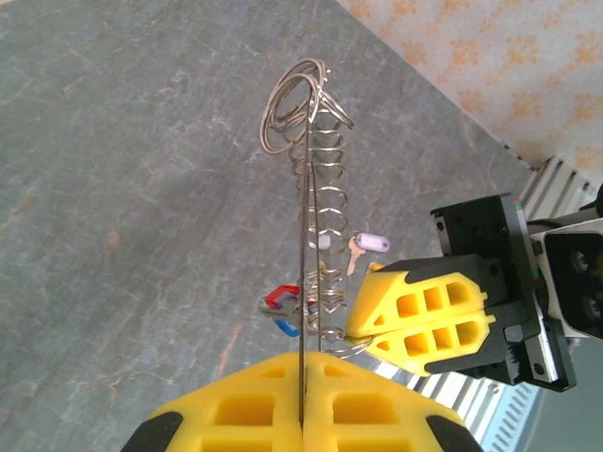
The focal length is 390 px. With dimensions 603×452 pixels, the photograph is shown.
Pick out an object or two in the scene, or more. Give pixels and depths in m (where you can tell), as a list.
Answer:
- white-headed key [369, 243]: 0.511 m
- keyring [285, 307]

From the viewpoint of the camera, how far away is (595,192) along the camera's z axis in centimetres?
68.9

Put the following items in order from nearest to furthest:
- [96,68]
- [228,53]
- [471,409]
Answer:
[471,409] → [96,68] → [228,53]

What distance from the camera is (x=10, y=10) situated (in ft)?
1.634

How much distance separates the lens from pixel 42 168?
43.1 cm

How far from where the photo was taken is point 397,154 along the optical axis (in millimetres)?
593

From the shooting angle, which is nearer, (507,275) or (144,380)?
(507,275)

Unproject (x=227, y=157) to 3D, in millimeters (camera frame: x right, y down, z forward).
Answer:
(-97, -89, 505)

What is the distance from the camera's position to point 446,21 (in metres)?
0.670

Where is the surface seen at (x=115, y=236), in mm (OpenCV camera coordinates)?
(-206, 12, 425)

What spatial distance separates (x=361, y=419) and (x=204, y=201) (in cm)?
42.5

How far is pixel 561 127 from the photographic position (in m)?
0.664

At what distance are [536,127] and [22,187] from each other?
78.7 cm

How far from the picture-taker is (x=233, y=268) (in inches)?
17.70

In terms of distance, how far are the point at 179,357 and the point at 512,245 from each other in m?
0.335

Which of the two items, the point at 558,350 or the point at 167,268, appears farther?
the point at 167,268

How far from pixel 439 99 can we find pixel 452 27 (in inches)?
5.03

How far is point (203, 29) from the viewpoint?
57.9cm
